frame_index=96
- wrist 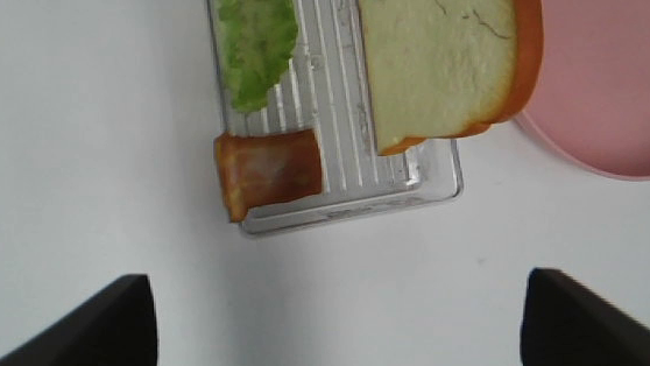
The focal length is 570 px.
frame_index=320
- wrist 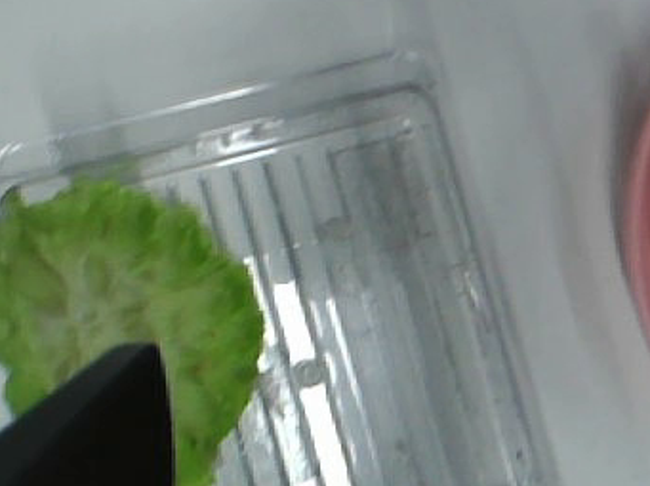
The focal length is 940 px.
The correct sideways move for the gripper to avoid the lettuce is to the right.
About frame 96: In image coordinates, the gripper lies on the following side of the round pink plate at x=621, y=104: left.
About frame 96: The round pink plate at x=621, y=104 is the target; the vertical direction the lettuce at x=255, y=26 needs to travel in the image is down.
